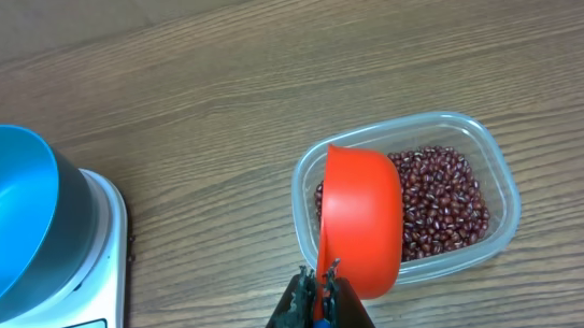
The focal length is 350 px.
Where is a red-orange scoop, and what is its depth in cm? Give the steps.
Pixel: (361, 193)
Opposite edges: (321, 219), (401, 226)
Size in the image = √((401 - 321)² + (226 - 219)²) = 80 px
Real size ≈ 2.8 cm
Depth = focal length · real size / size in the image = 350 · 2.8 / 80 = 12.2 cm
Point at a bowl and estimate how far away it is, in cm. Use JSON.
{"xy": [445, 129], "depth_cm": 28.0}
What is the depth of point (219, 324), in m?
0.304
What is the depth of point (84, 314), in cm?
30.2
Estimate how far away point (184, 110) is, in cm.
40.8
